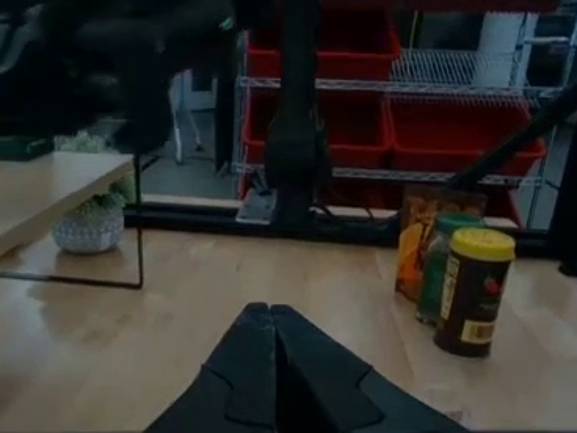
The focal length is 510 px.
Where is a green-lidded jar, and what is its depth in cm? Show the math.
Position in the image: (449, 221)
Edge pixels: (415, 315), (461, 214)
Apparent size = sqrt((461 - 415)**2 + (315 - 214)**2) = 111 px
Real size ~ 11.3 cm
Depth = focal length * real size / apparent size = 510 * 11.3 / 111 = 51.9 cm
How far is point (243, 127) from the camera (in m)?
2.074
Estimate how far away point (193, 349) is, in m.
0.454
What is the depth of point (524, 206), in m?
2.112
